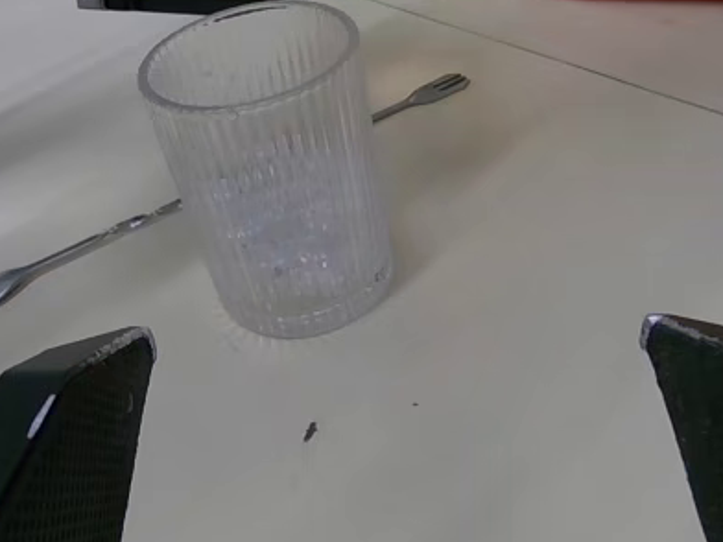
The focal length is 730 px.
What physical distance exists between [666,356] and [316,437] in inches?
5.53

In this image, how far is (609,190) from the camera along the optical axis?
0.950 feet

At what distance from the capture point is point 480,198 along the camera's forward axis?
0.975 ft

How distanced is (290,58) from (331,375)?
0.11 metres

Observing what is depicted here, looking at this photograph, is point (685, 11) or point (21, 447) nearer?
point (21, 447)

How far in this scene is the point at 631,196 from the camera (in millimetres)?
286

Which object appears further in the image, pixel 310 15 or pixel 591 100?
pixel 591 100

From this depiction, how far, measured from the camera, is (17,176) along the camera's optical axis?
35.5cm

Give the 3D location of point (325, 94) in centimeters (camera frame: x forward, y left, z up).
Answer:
(20.2, 1.0, 4.9)

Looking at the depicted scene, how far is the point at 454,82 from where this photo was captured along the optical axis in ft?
1.20

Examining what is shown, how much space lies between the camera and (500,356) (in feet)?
0.78

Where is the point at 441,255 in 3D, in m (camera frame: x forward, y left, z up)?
(0.276, -0.030, 0.006)

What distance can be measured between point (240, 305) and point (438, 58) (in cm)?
20.2

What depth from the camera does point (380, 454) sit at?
0.706 feet

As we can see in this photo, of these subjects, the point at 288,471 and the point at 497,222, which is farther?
the point at 497,222

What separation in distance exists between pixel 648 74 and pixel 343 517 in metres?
0.26

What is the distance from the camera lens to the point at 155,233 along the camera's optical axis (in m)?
0.31

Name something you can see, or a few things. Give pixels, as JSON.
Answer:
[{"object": "ribbed clear glass", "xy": [273, 170]}]
